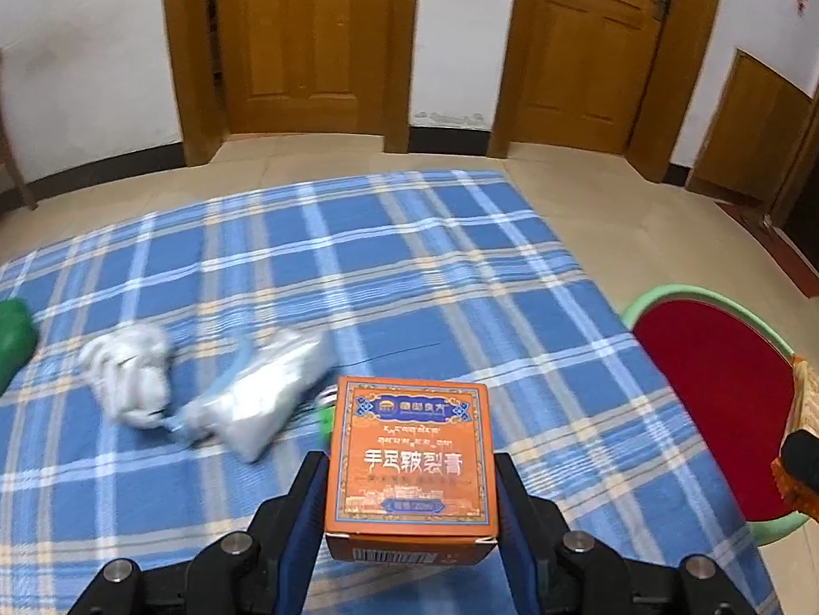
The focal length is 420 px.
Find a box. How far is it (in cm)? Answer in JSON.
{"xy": [412, 459], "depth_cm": 10.7}
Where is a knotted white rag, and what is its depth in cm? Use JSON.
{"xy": [124, 363], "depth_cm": 17.7}
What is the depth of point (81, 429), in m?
0.189
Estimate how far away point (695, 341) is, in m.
0.370
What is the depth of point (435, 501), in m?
0.101
